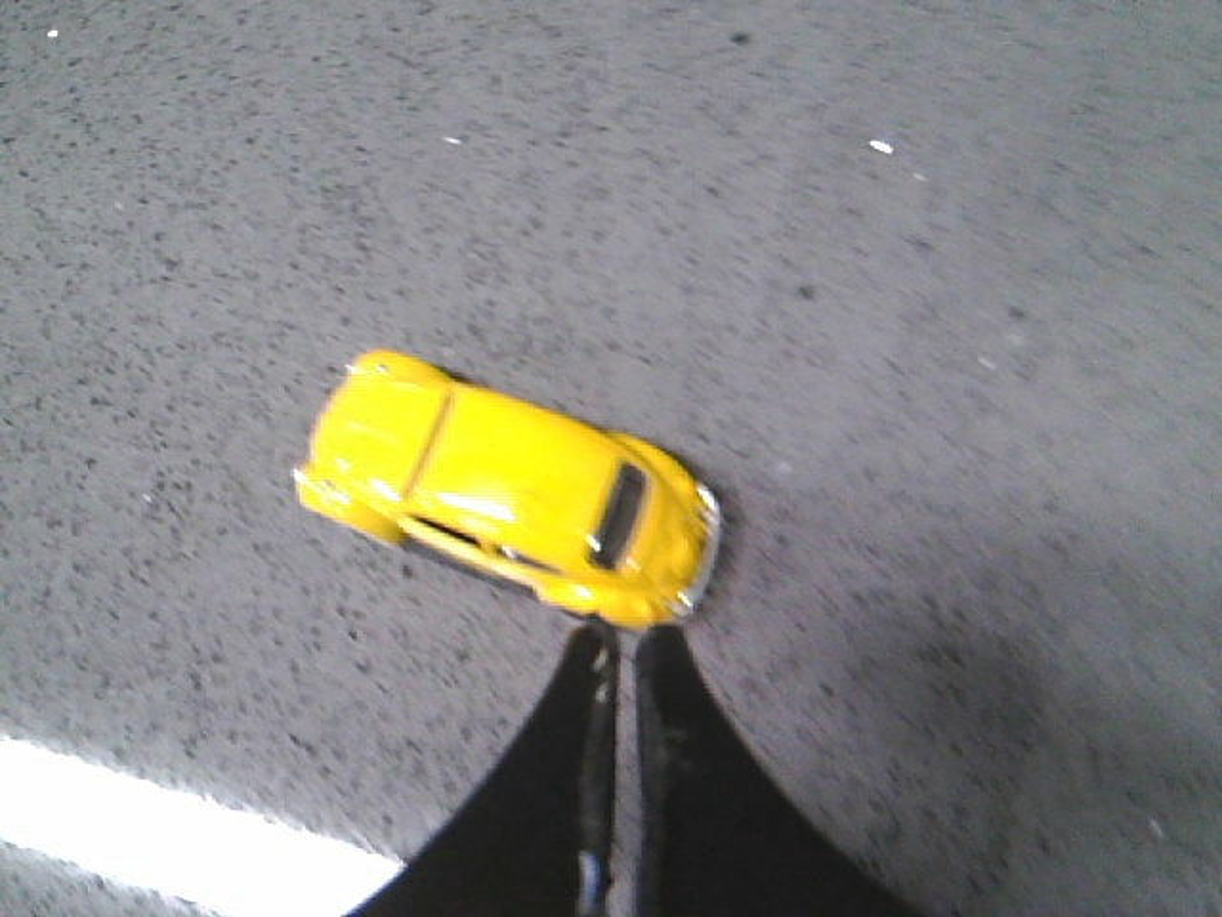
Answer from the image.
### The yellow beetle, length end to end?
About 4.3 inches.

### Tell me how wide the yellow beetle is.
roughly 1.7 inches

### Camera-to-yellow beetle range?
Close to 8.8 inches.

